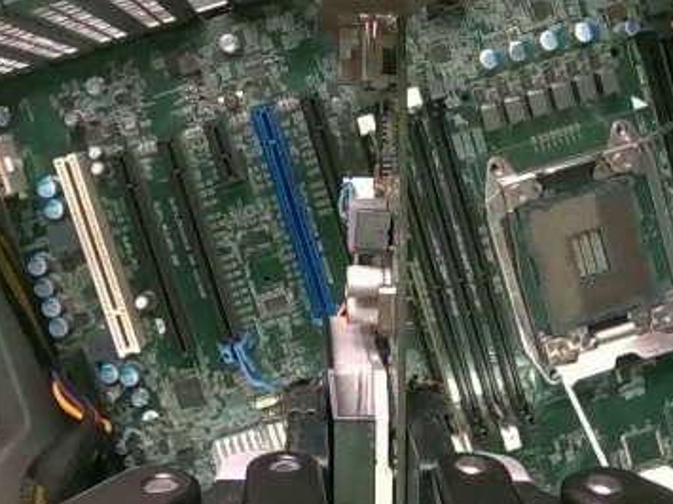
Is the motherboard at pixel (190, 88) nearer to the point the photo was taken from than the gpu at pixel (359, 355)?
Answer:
no
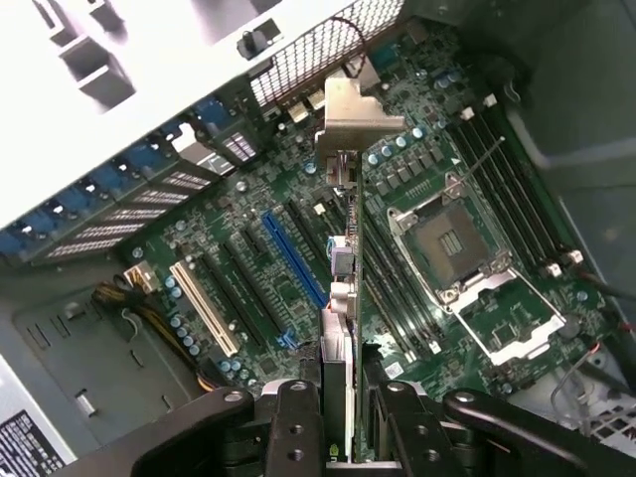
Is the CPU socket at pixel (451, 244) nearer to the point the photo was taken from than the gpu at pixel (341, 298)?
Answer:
no
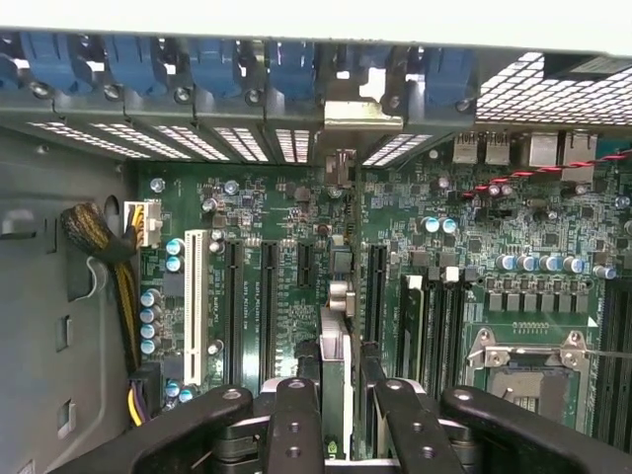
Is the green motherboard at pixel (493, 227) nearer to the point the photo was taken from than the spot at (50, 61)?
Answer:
no
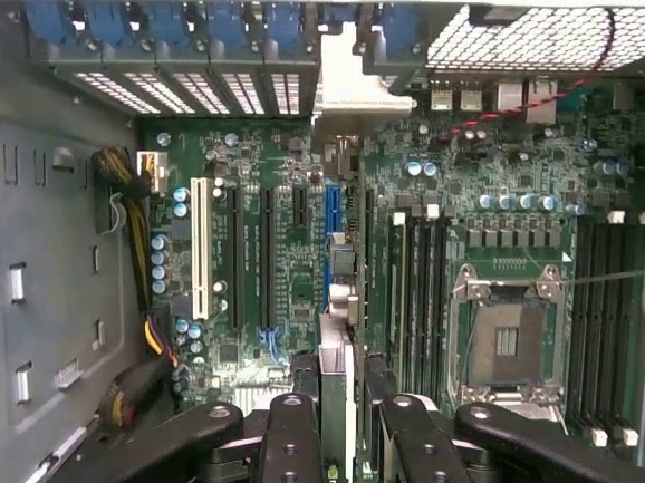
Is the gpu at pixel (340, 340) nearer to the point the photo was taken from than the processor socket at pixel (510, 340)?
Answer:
yes
